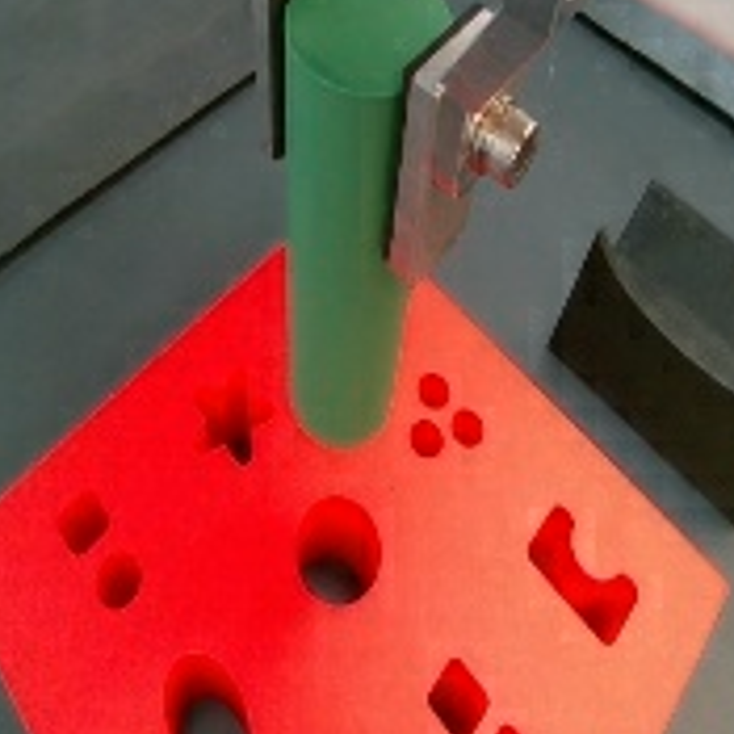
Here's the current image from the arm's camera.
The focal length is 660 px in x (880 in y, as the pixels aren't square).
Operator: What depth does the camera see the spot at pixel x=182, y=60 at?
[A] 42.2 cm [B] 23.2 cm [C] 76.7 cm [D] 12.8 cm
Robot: A
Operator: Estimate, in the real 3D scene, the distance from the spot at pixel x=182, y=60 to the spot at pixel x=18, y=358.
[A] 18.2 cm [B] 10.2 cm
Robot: A
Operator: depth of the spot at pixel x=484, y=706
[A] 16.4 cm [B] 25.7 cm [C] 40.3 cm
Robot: B
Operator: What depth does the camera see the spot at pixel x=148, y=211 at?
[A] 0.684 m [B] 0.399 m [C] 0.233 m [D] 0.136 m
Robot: B
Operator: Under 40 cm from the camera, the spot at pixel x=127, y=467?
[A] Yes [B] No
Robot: A
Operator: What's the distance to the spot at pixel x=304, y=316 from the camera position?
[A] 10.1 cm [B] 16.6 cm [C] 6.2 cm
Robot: B
